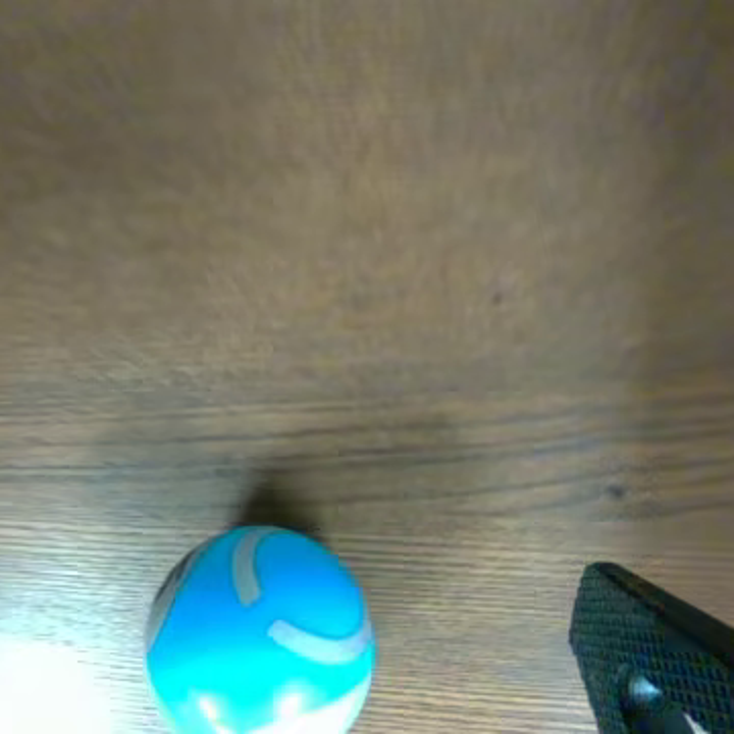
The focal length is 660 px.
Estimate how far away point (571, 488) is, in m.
0.186
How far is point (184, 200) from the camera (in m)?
0.200
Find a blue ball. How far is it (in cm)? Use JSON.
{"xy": [257, 628], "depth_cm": 15.3}
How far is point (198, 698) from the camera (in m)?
0.151
